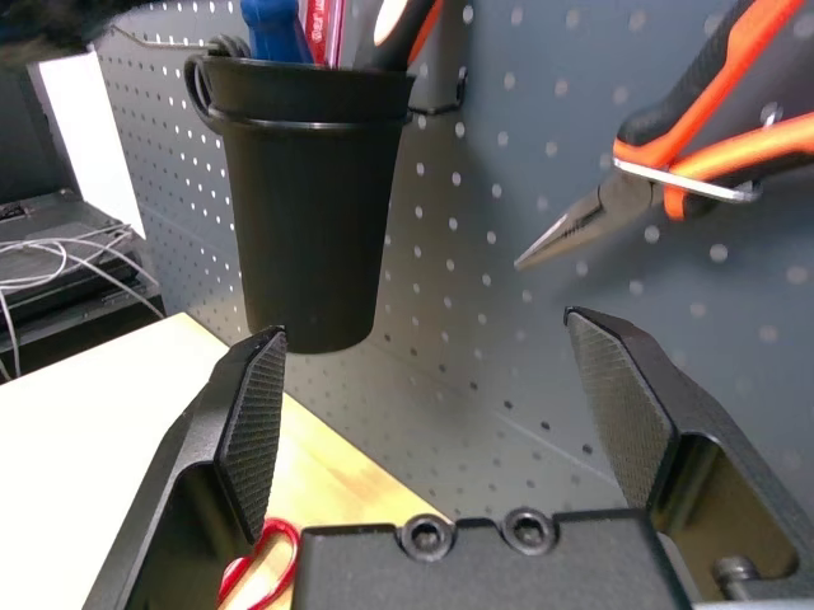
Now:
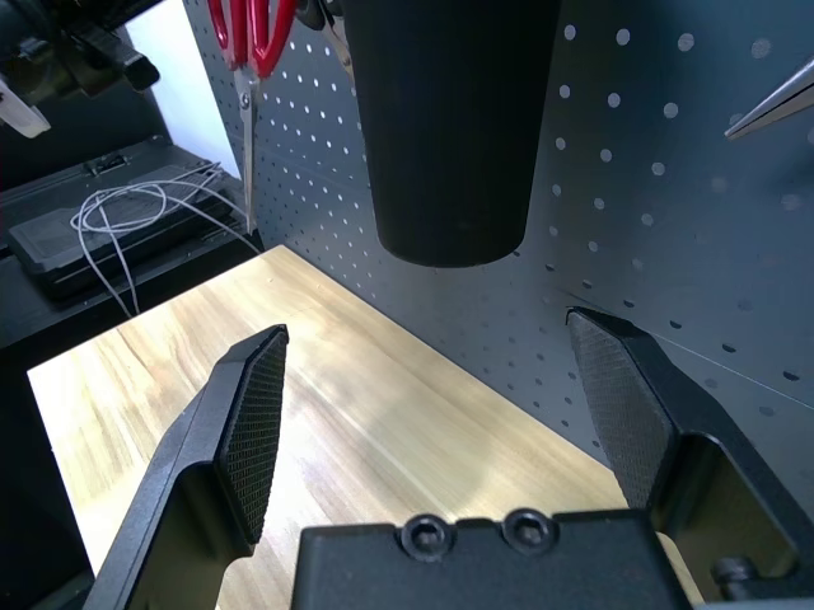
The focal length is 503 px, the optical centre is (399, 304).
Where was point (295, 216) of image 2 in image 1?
[198, 287]
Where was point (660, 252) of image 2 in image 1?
[492, 346]
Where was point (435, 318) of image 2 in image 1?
[322, 392]
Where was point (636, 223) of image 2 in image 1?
[474, 321]
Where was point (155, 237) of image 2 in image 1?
[50, 296]
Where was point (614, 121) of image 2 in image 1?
[455, 239]
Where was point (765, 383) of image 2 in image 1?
[568, 456]
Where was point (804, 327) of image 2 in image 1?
[588, 412]
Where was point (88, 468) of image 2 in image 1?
out of view
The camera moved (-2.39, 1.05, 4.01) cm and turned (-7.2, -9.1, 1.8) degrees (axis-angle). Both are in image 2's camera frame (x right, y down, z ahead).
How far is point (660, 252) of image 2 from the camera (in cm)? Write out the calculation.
Same point in image 1: (492, 346)
Lens distortion: small
Without the rotation = (492, 346) rotated by (7.2, 9.1, -1.8) degrees = (578, 279)
Disparity in x = 578 - 660 = -82 px
Pixels from centre = 578 - 399 = 179 px
Depth = (focal length * move right - pixels from centre * move ahead) / disparity = (503 * (-2.39) - 179 * 4.01) / (-82) = (-1202.17 - 717.79) / (-82) = -1919.96 / (-82) = 23.4 cm
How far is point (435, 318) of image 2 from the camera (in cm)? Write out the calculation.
Same point in image 1: (322, 392)
Lens distortion: small
Without the rotation = (322, 392) rotated by (7.2, 9.1, -1.8) degrees = (405, 328)
Disparity in x = 405 - 435 = -30 px
Pixels from centre = 405 - 399 = 6 px
Depth = (focal length * move right - pixels from centre * move ahead) / disparity = (503 * (-2.39) - 6 * 4.01) / (-30) = (-1202.17 - 24.06) / (-30) = -1226.23 / (-30) = 40.9 cm
